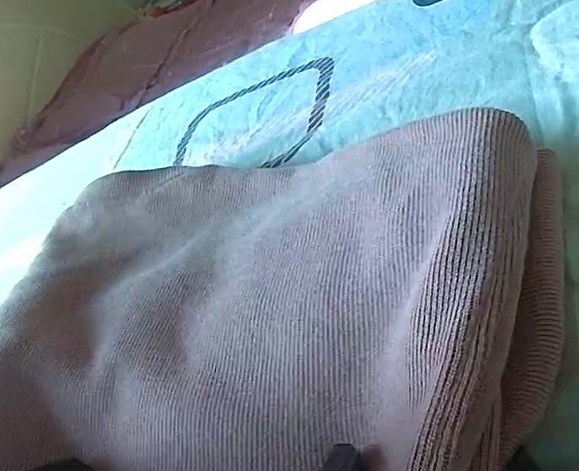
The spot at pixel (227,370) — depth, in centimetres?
Roughly 16.6 cm.
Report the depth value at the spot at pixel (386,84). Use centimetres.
Roughly 30.8 cm.
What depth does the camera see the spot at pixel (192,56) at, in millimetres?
Roughly 1612 mm.
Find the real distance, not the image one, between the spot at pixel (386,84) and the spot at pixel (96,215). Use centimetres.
Roughly 15.5 cm.
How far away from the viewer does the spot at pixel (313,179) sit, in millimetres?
Roughly 208 mm.
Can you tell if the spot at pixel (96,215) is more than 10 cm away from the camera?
Yes.
